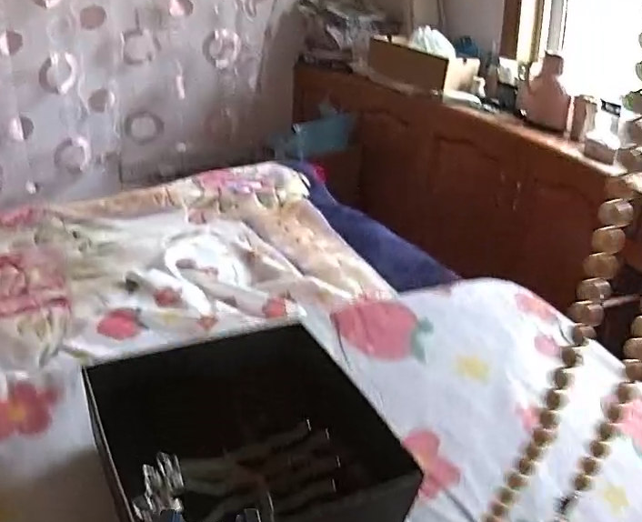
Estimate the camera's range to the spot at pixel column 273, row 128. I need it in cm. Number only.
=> 230
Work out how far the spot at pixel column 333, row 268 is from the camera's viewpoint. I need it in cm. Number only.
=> 109
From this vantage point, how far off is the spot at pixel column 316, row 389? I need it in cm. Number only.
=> 30
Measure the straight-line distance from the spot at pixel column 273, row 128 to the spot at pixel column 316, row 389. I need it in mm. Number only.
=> 2102
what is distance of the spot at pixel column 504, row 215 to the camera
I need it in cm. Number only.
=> 158
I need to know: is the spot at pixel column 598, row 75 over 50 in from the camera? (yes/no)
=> Yes.
